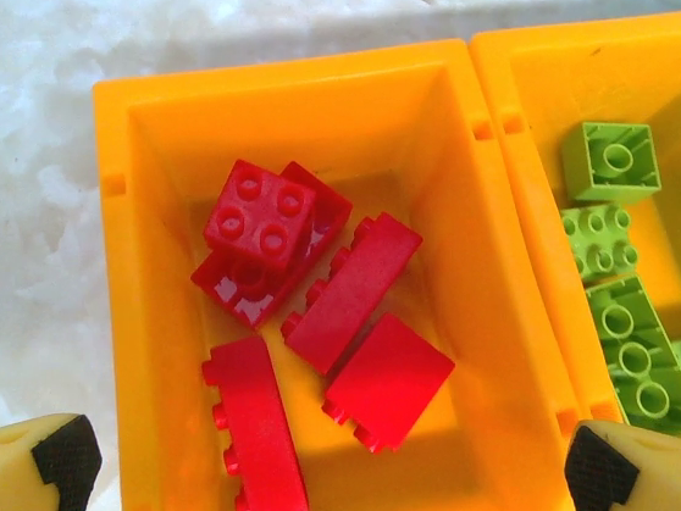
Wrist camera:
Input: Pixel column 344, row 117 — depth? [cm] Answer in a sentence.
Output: It's 17.1 cm away.
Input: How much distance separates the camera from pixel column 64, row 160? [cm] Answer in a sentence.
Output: The depth is 21.9 cm.
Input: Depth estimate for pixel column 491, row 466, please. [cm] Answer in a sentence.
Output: Its depth is about 17.3 cm.
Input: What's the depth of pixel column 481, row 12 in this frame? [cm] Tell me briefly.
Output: Around 26.1 cm.
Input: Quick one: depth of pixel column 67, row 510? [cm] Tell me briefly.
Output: 8.4 cm, roughly.
